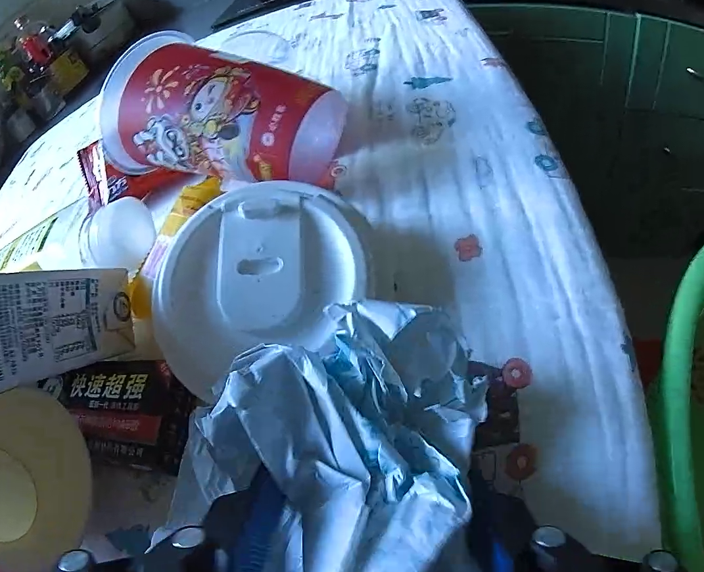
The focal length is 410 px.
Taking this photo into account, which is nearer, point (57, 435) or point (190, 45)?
point (57, 435)

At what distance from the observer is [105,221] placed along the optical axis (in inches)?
6.89

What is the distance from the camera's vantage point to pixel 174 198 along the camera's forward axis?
0.799 feet

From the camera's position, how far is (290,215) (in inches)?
5.67

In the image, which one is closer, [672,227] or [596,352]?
[596,352]

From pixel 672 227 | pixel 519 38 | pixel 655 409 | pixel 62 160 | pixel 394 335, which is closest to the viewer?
pixel 394 335

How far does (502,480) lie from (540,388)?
1.34 inches

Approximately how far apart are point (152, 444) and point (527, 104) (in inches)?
10.22

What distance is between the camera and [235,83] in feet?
0.544

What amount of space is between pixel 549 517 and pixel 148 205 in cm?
28.1

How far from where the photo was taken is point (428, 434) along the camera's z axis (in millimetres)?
94

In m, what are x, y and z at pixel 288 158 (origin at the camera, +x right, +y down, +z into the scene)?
(-0.027, -0.057, 0.170)

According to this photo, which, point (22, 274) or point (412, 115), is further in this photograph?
point (412, 115)

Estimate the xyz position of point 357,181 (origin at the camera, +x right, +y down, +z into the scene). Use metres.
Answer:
(0.003, -0.054, 0.202)

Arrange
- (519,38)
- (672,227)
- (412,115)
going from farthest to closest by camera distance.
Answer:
(672,227) → (519,38) → (412,115)

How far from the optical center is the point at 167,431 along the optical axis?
0.440 feet

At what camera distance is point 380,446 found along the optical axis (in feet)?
0.285

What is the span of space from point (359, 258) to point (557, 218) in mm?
91

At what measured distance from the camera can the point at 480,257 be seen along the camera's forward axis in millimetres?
158

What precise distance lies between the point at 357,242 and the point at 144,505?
0.448ft

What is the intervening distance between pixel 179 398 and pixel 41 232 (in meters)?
0.141

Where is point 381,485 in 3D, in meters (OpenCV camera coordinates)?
(0.007, 0.045, 0.085)

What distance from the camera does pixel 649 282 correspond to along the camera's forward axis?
2.909ft
